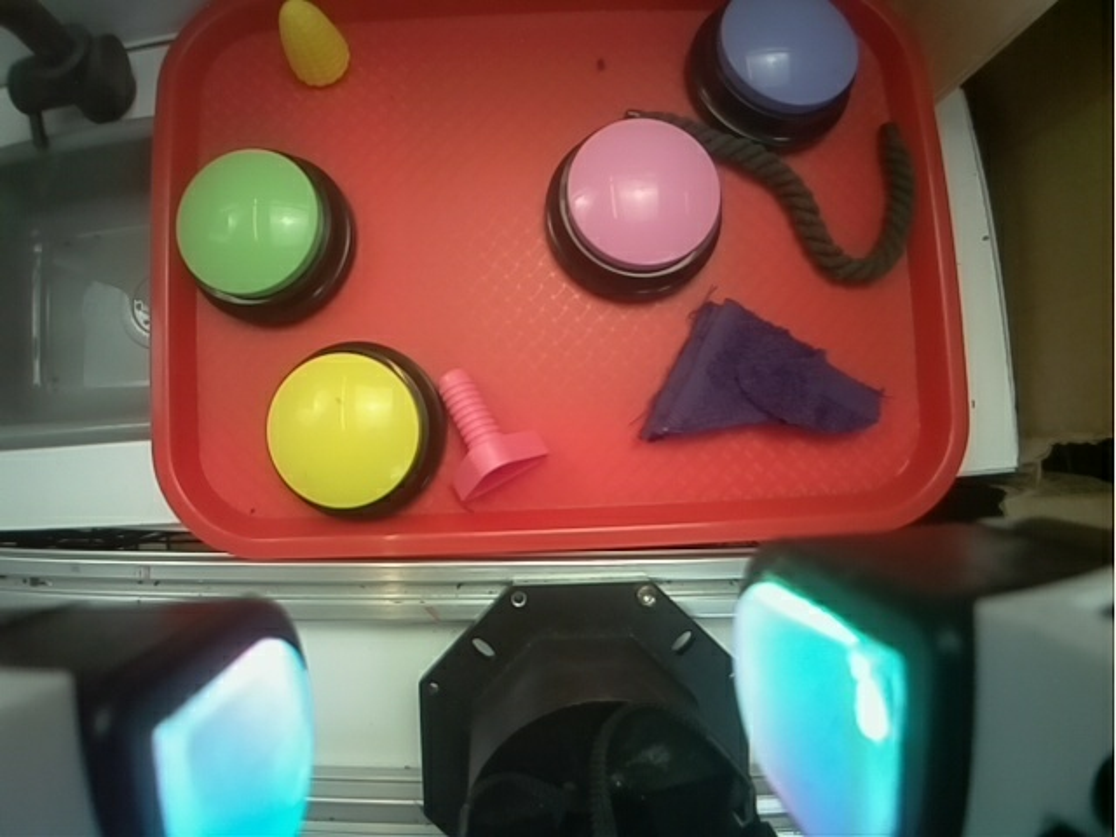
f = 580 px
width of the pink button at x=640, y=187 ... 7.1 centimetres
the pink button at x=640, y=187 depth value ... 26.4 centimetres
